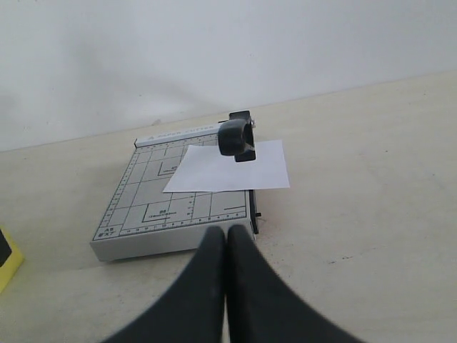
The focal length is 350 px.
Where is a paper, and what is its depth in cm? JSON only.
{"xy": [205, 171], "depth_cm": 45.6}
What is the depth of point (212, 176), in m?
0.44
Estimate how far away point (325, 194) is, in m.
0.42
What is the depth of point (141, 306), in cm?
34.7
